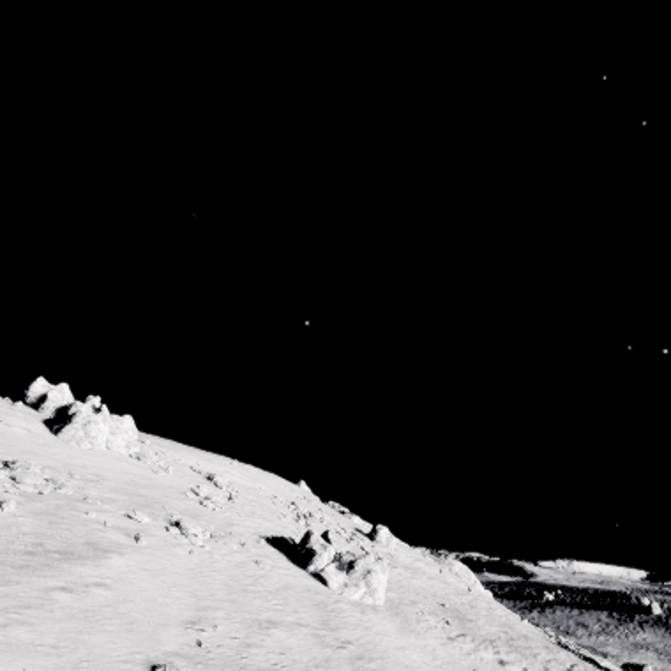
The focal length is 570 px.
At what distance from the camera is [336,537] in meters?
50.6

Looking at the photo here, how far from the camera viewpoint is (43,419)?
43.7 metres

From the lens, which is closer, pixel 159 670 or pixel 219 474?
pixel 159 670

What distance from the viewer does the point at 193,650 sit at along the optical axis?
18.7m

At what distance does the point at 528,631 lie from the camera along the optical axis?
137 ft

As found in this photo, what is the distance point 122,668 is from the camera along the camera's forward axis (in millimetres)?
16072

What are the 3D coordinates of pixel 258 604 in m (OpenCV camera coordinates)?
(-3.61, 12.90, 25.17)

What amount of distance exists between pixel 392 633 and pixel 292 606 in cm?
624

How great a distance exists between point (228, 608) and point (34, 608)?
8.23 metres

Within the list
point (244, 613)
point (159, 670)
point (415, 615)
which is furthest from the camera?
point (415, 615)

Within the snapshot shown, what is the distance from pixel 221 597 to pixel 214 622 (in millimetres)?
2843

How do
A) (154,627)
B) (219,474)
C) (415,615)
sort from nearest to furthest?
(154,627), (415,615), (219,474)

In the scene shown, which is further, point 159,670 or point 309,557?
point 309,557

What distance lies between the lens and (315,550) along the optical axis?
34.8 m

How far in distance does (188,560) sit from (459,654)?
1596 cm

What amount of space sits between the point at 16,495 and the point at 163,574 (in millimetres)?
8799

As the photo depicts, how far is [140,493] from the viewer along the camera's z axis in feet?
117

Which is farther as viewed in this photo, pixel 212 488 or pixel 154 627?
pixel 212 488

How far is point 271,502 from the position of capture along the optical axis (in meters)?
51.2

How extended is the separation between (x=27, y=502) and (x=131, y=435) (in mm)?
18533

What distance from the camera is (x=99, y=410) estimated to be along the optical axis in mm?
45333

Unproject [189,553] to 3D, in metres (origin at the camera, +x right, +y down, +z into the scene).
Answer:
(-7.64, 11.75, 28.68)

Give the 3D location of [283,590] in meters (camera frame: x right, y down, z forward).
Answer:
(-2.76, 13.87, 28.57)
